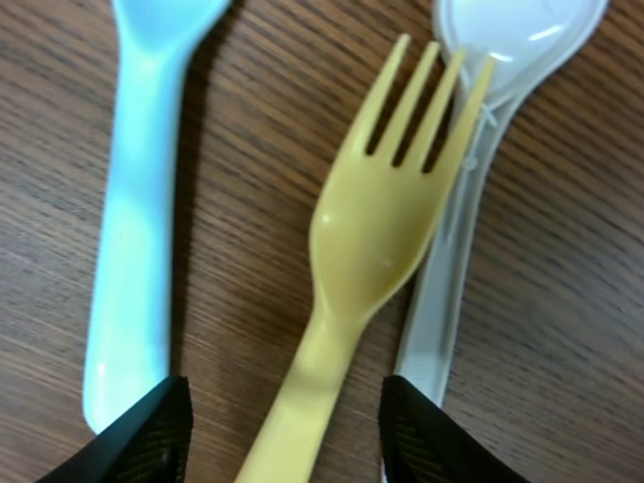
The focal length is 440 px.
The white spoon at pixel (x=531, y=32) is how far from the camera? Use millimetres.
=> About 82 mm
by how far is the white spoon at pixel (x=531, y=32) above or below the gripper axis in the wrist cam image
Use millimetres.
=> Up: 72 mm
Lateral offset, tool tip to the white spoon at pixel (x=531, y=32)? Use millimetres.
=> Right: 47 mm
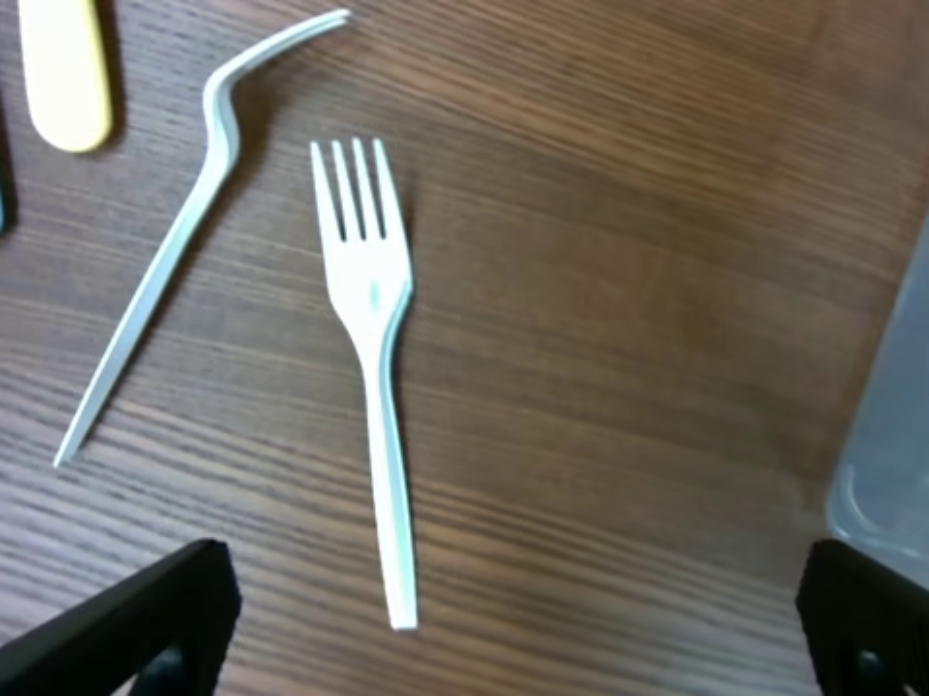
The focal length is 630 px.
The white fork is how far from the camera? Use millimetres.
=> About 200 mm
by how far is the white fork above or below the gripper axis in the wrist cam image
Use millimetres.
=> Up: 13 mm
Lateral offset, tool tip to the yellow spoon? Use millimetres.
=> Left: 132 mm
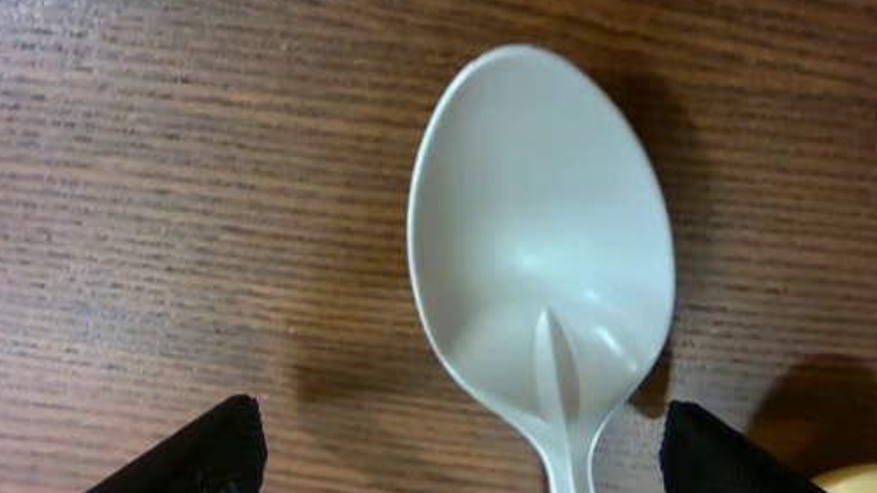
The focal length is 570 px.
The white spoon at pixel (x=539, y=226) is how far from the camera? Use millimetres.
=> About 82 mm
by how far is the white spoon at pixel (x=539, y=226) above or below the gripper axis in the wrist cam image
Use millimetres.
=> Up: 36 mm
Lateral offset, tool tip to the white spoon at pixel (x=539, y=226)? Use millimetres.
=> Right: 11 mm
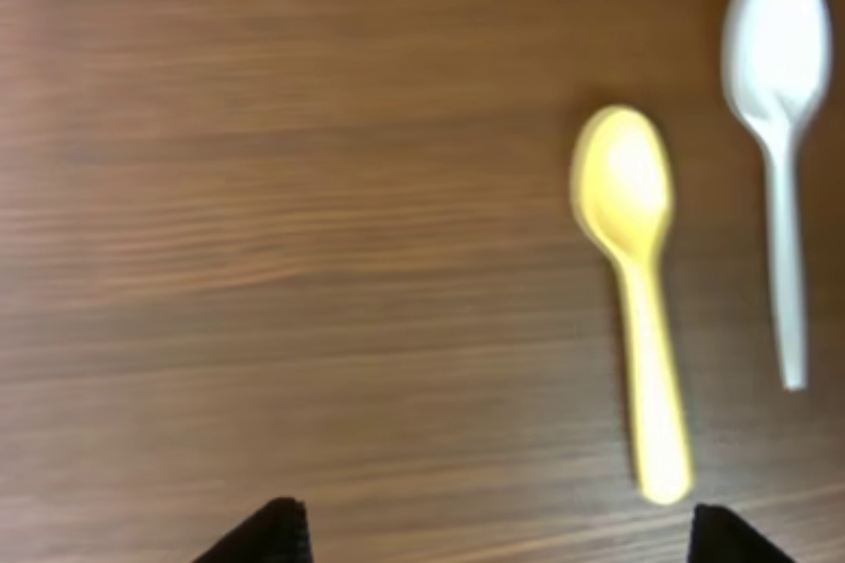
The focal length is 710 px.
The white spoon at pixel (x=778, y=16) is how far from the camera? Use millimetres.
=> About 245 mm
by how far is the white spoon above or below the gripper axis in the wrist cam image
Use millimetres.
=> Up: 52 mm
Lateral offset, tool tip to the white spoon? Use millimetres.
=> Right: 96 mm
